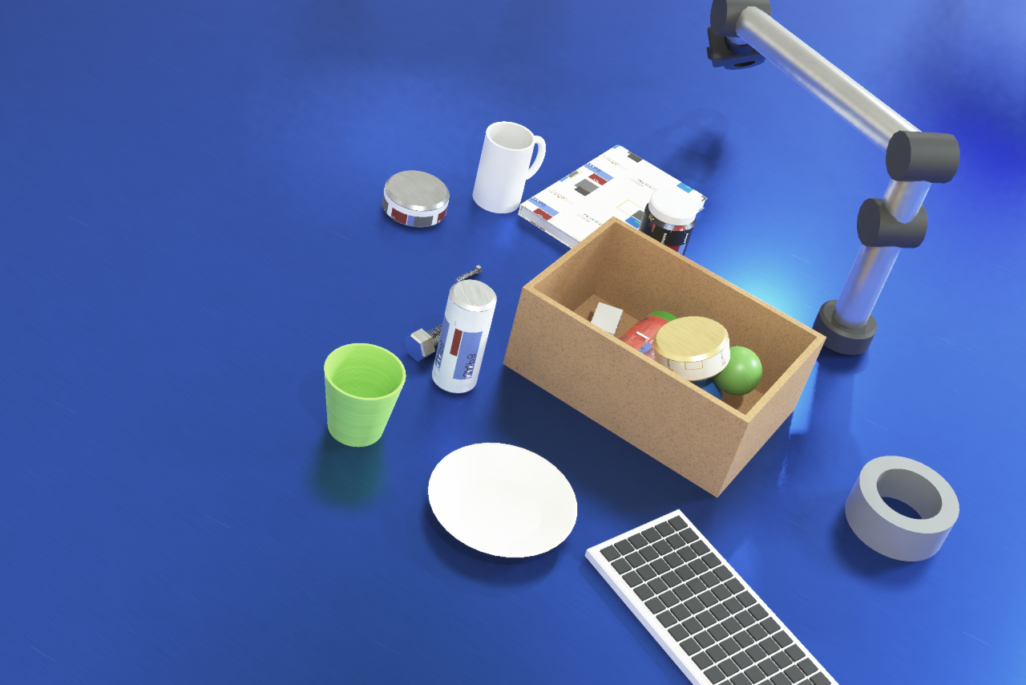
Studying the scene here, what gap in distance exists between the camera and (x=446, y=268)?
1.889m

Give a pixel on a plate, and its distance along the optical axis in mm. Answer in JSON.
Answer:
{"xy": [502, 500], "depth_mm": 1608}

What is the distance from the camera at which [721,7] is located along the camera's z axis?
6.574 feet

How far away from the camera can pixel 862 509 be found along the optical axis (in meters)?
1.660

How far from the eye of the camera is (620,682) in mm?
1465

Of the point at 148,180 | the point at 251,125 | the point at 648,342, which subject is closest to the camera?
the point at 648,342

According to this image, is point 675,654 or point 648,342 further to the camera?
point 648,342

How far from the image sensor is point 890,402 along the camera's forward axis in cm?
186.2

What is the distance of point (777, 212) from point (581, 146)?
0.296m

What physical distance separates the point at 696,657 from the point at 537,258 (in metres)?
0.639

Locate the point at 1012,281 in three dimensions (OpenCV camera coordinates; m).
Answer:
(0.706, -0.086, 2.111)

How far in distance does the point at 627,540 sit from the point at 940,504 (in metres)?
0.372

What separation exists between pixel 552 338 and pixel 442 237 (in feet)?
0.968

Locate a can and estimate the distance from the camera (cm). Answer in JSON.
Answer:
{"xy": [415, 199], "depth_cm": 192.5}

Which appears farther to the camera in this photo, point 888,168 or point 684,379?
point 888,168

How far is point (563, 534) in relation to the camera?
156.4 cm

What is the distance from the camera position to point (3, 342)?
5.392 feet

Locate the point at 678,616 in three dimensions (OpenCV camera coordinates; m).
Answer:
(0.168, 0.278, 1.518)

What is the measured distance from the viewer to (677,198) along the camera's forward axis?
1880mm
